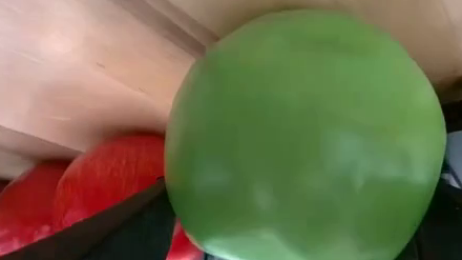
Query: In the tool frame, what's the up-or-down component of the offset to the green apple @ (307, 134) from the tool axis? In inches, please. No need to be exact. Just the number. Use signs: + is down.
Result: -1
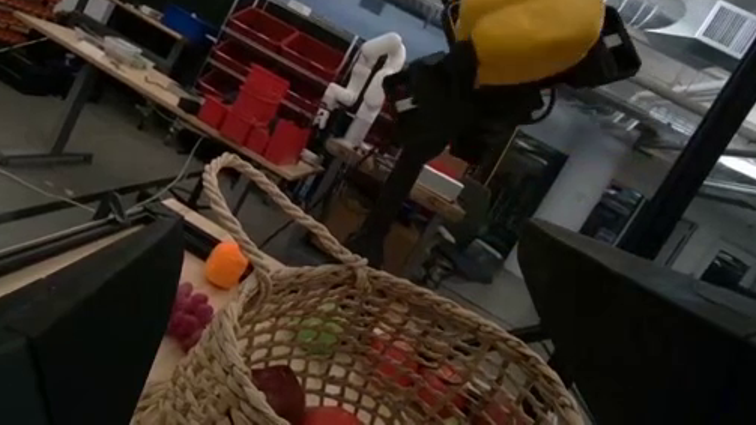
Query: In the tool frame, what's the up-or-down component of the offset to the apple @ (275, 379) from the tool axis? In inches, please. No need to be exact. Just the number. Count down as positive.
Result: 10
